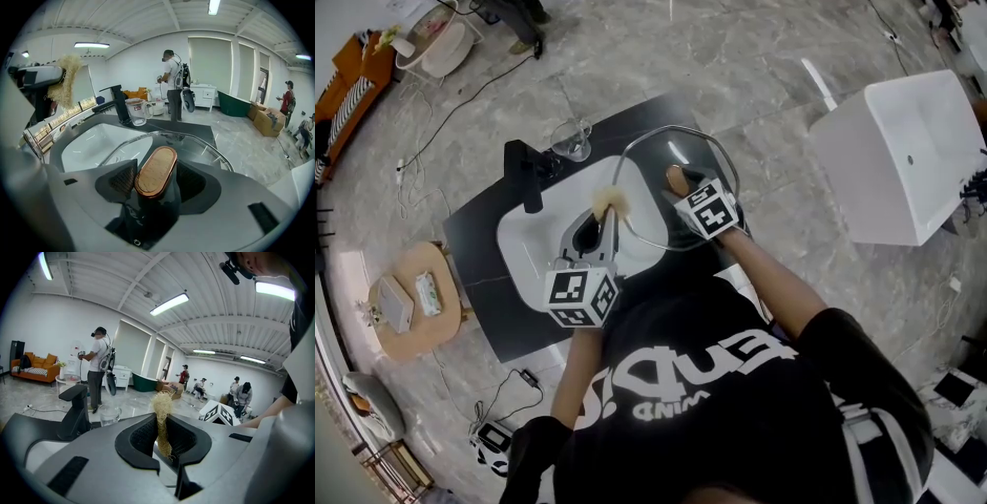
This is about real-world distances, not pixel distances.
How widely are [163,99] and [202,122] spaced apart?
117.2 centimetres

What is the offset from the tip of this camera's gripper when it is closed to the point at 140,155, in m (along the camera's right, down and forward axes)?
(-0.040, 0.033, 0.089)

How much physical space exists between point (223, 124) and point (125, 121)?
203.7cm

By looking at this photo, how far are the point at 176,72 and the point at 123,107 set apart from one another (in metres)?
1.19

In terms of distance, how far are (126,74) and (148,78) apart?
3.976 feet

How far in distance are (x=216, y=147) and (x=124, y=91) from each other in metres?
4.02

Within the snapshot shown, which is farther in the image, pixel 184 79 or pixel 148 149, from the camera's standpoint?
pixel 184 79

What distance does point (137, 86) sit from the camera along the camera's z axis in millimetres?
3090

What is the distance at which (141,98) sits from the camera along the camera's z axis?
106.35 inches

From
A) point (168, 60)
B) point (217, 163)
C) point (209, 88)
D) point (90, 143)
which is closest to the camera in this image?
point (217, 163)

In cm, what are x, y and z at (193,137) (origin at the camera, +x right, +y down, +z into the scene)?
(11.1, 3.7, 21.1)

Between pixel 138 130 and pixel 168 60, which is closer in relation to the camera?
pixel 138 130

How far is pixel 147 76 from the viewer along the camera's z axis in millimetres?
2695

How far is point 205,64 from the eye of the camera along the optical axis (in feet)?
5.82

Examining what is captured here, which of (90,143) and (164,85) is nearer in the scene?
(90,143)

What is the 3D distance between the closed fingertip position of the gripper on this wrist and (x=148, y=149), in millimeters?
105

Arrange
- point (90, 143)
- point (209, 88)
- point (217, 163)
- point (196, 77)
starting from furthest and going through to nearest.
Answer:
point (196, 77)
point (209, 88)
point (90, 143)
point (217, 163)

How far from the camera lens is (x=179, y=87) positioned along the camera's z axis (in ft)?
4.02

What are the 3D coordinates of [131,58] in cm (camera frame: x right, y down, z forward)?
(-109.8, -282.0, 247.0)

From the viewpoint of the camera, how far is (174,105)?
142.6 centimetres

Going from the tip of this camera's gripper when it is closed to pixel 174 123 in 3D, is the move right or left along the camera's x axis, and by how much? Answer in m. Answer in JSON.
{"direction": "right", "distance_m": 0.078}

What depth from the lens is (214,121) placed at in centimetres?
157.6

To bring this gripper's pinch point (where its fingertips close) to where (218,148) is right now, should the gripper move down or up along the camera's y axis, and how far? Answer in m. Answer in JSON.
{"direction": "down", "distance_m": 0.314}

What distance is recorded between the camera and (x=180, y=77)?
3.673ft

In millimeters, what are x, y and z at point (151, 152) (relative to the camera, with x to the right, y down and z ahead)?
(-17, 77, 198)

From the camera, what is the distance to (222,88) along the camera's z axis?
1.94 m

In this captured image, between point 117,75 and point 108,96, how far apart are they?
1312 millimetres
